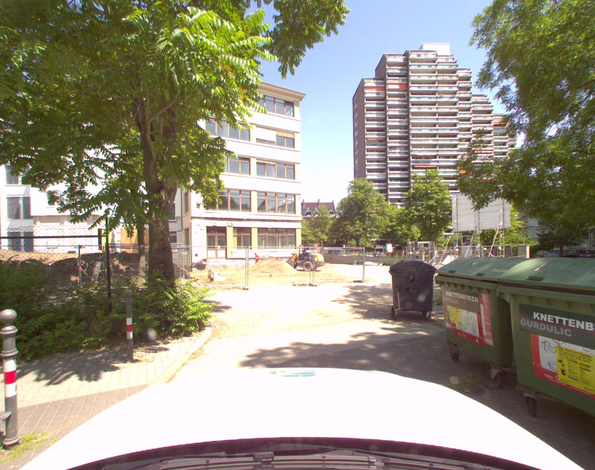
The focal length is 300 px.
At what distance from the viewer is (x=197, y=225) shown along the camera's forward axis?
1240 inches

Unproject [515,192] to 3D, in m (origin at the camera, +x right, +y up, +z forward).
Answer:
(7.78, 1.50, 11.14)

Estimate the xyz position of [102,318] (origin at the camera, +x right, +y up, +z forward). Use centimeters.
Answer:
(-356, -150, 531)

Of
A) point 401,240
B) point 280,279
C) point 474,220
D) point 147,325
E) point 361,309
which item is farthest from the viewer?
point 401,240

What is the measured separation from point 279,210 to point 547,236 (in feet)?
124

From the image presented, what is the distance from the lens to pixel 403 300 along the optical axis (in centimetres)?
719

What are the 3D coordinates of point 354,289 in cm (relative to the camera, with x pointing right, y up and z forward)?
(257, -245, 1357)

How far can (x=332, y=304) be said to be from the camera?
955 cm

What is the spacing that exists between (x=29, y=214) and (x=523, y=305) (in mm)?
43349

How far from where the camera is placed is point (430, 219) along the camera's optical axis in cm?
3495

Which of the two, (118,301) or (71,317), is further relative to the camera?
(118,301)

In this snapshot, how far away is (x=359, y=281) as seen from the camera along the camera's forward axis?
1738 centimetres

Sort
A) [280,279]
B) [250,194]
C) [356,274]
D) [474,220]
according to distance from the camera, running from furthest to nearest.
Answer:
[250,194], [474,220], [356,274], [280,279]

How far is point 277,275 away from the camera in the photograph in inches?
856

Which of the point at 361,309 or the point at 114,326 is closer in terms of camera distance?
the point at 114,326

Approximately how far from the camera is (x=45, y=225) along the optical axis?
32666 millimetres

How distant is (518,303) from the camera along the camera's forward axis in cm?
286

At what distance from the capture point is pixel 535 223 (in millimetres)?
54937

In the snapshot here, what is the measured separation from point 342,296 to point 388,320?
4247 mm

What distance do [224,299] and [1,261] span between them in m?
6.53

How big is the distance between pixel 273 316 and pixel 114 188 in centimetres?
464

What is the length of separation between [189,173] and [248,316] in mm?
3991

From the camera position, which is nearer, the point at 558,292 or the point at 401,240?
the point at 558,292
